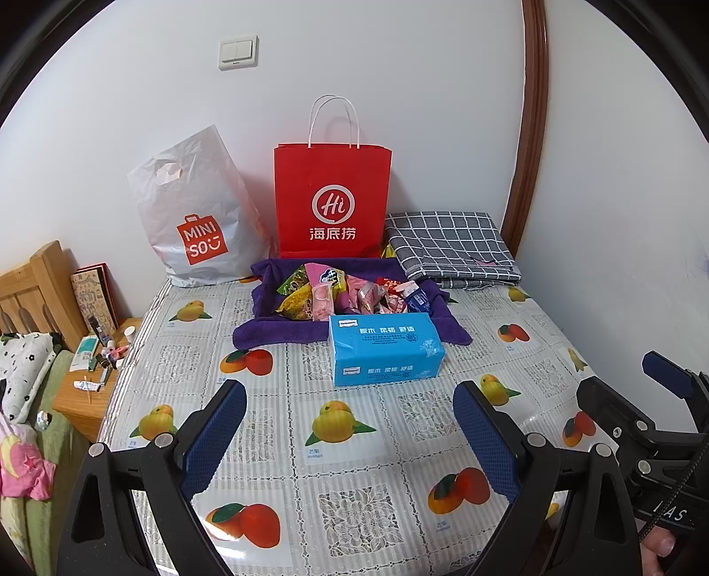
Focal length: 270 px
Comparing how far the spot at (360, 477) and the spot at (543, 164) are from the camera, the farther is the spot at (543, 164).
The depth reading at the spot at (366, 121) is 529mm.
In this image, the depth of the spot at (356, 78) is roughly 457mm.
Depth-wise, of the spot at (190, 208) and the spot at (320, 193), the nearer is the spot at (190, 208).
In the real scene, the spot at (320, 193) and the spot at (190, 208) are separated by 251mm, point to point.
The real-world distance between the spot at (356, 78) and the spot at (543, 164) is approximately 576mm.
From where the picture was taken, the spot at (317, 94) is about 468mm away.
